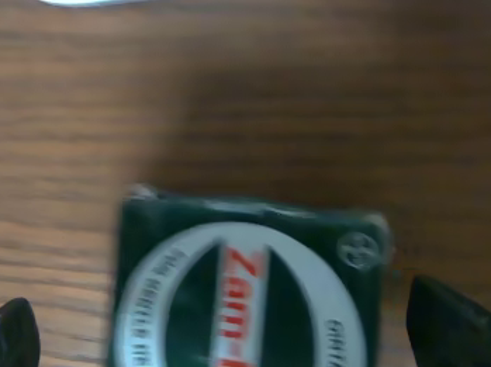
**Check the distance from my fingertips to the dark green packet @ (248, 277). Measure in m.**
Roughly 0.017 meters

